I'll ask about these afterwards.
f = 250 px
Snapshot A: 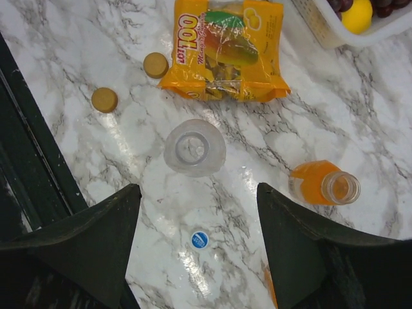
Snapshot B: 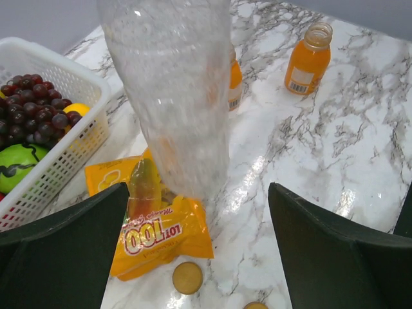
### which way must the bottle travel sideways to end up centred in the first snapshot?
left

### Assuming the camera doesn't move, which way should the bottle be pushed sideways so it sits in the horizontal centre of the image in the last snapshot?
left

